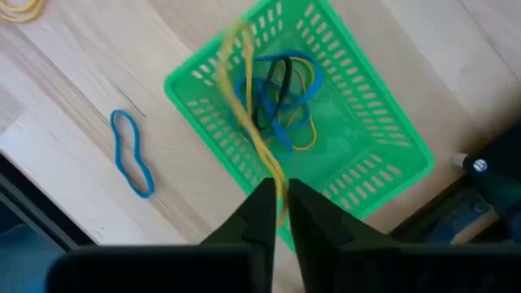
The TCP must translate sideways to align with the green basket at pixel (367, 159), by 79 mm right.
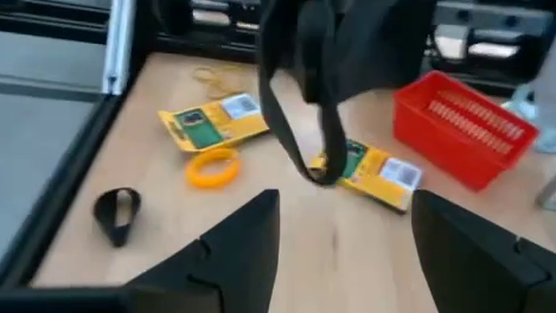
The TCP must translate sideways to align with the yellow packet, by 49 mm right.
